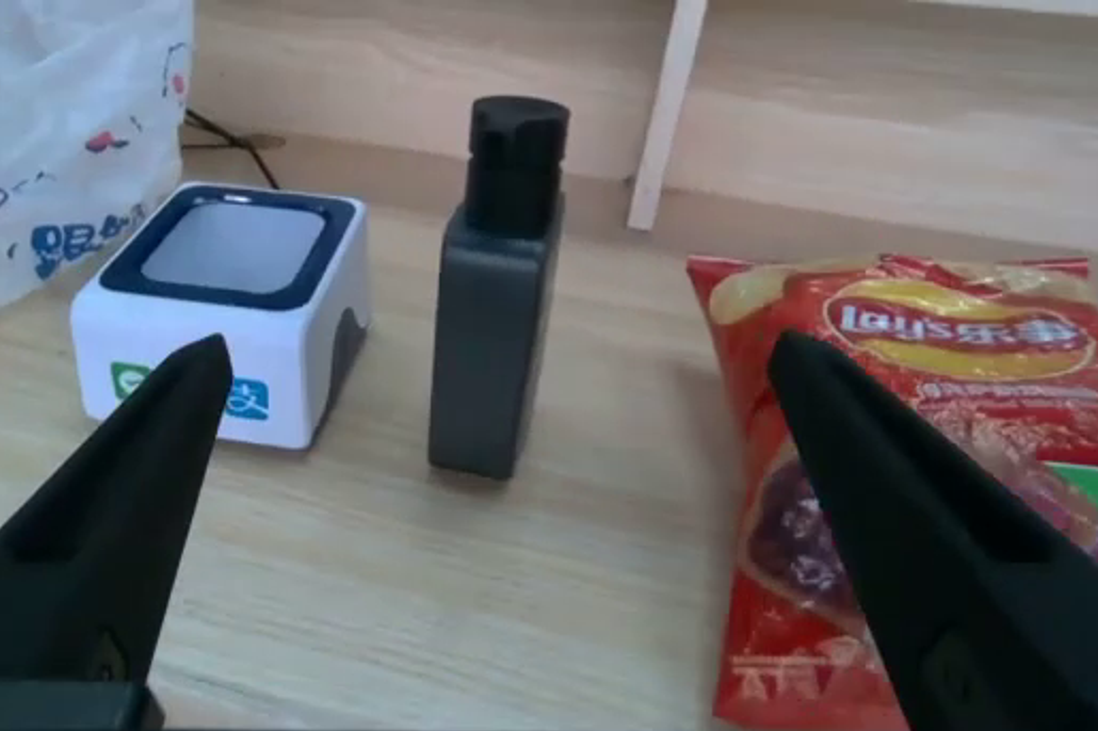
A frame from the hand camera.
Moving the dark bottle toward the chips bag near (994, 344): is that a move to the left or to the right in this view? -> Right
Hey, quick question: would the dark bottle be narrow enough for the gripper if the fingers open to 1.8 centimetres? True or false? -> False
